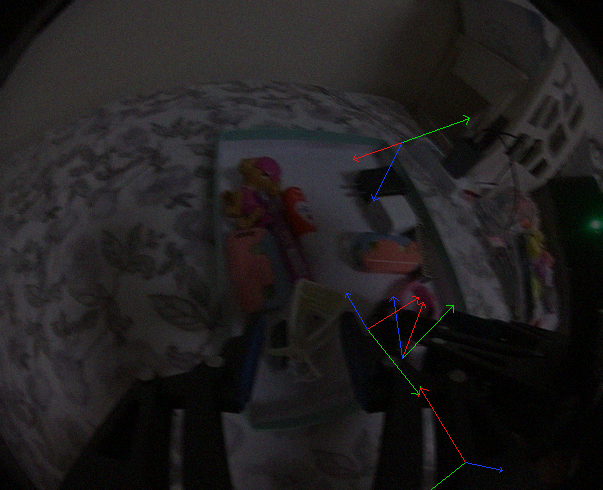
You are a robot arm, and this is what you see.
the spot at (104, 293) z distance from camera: 158 mm
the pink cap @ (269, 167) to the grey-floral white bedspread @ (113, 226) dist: 178 mm
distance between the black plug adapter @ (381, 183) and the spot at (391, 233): 61 mm
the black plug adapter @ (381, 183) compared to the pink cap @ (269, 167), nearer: the pink cap
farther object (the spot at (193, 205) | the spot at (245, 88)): the spot at (245, 88)
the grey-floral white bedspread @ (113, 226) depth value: 185 mm
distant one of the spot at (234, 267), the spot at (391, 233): the spot at (391, 233)
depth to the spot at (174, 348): 158 mm
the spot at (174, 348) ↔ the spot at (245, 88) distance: 423 mm
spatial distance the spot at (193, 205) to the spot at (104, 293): 128 mm
